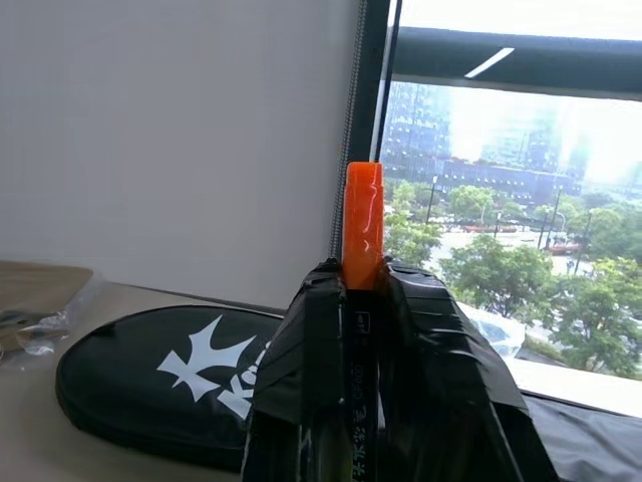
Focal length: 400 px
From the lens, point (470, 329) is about sixty-five millimetres away.
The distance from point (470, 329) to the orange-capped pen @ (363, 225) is thirty-six millimetres.
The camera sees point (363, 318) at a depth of eighty-seven millimetres.
